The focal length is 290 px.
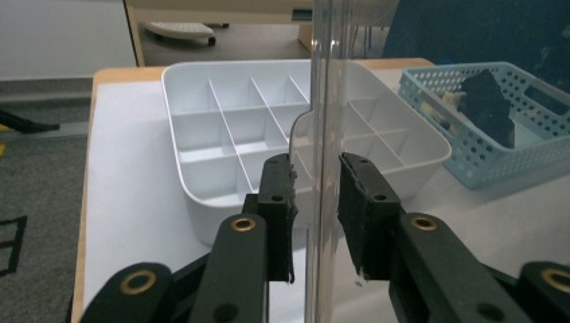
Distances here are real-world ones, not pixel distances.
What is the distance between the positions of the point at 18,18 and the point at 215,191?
135.4cm

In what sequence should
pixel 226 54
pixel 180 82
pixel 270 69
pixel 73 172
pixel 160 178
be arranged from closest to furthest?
pixel 160 178, pixel 180 82, pixel 270 69, pixel 73 172, pixel 226 54

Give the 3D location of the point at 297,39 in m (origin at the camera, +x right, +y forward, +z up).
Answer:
(0.091, 2.239, 0.936)

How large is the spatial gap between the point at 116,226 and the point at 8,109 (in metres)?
1.459

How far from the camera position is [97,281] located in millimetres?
251

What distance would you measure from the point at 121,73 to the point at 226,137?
30.8cm

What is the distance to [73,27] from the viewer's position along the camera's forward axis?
1196mm

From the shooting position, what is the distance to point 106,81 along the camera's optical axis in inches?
19.30

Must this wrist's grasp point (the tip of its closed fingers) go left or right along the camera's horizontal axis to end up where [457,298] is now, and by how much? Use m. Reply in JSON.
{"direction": "right", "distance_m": 0.019}

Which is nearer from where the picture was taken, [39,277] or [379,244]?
[379,244]

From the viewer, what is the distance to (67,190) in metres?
1.026

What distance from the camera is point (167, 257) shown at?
0.275 metres

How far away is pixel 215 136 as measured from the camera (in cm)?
38.0

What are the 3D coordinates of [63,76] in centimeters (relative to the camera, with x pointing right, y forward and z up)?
(-100.3, 130.7, 38.6)

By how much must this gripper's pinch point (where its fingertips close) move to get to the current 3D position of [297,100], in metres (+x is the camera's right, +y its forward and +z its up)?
(0.008, 0.323, 0.099)

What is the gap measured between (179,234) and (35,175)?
3.611ft

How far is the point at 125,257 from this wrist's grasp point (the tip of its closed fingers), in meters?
0.237

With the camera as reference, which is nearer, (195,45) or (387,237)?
(387,237)

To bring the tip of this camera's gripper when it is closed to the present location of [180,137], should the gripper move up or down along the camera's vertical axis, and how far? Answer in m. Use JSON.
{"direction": "up", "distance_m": 0.037}

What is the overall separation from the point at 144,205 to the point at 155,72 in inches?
12.55

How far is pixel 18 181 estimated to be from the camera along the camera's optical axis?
1.022 metres

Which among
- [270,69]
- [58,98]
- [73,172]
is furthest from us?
[58,98]

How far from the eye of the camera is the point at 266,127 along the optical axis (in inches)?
15.51

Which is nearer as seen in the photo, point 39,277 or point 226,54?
point 39,277

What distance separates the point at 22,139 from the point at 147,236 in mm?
1267

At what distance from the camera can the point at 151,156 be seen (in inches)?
14.30

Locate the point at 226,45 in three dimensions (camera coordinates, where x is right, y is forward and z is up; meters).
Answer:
(-0.403, 1.973, 0.789)
